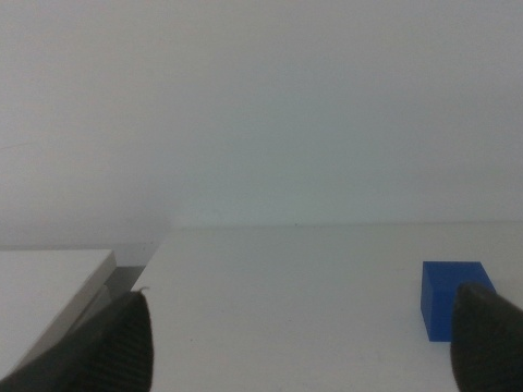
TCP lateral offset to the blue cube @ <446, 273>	Right 5.4in
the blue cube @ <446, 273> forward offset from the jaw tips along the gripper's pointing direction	10.9in
